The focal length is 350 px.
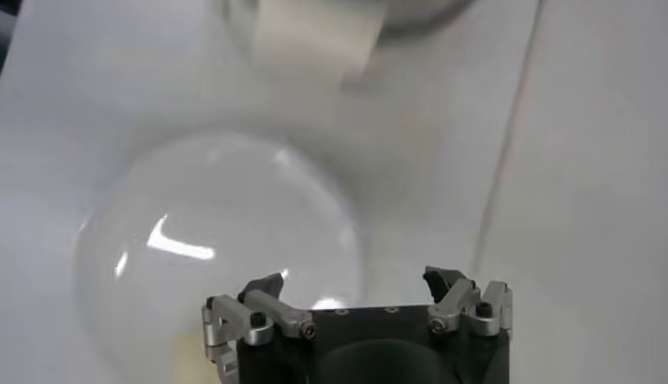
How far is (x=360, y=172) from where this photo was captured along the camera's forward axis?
0.450 metres

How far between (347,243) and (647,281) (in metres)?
0.534

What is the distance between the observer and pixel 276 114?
42.0cm

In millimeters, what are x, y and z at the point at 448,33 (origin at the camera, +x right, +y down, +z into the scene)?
(151, -221, 470)

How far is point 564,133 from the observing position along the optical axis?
0.523 m

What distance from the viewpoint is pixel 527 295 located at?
52.1 cm

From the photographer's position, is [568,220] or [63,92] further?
[568,220]

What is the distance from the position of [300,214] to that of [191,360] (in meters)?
0.215

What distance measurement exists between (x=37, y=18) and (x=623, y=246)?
2.780 feet

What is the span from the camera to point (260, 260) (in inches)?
16.49

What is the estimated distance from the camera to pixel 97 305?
0.379 m

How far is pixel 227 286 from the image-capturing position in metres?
0.411

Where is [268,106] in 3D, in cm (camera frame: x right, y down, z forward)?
(-8.3, -10.7, 41.7)

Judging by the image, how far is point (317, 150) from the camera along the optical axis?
435 mm

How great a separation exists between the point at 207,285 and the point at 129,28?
29.8 cm

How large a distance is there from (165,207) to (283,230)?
0.444 ft

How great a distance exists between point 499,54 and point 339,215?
326 mm

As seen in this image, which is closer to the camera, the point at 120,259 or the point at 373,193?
the point at 120,259

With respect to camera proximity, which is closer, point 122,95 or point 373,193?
point 122,95

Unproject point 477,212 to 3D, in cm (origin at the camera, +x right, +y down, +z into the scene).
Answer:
(20.0, 2.3, 49.5)

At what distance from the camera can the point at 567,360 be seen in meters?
0.547
